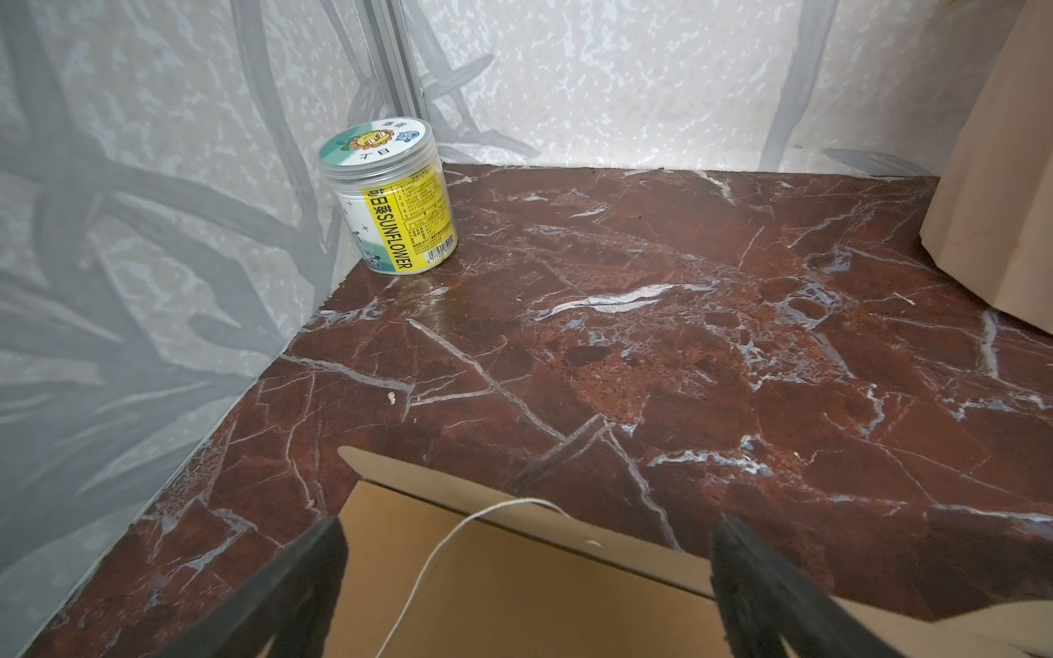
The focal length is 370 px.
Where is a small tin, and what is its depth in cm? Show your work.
Pixel: (381, 165)
Edges: (343, 211), (445, 183)
Span in the image = sqrt((445 - 343)^2 + (211 - 183)^2) = 106 px
Real span: about 7.5 cm
Depth = focal length * real span / span in the image = 370 * 7.5 / 106 = 26.2 cm
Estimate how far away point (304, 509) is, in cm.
18.3
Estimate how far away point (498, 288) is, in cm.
27.6
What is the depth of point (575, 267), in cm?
28.4
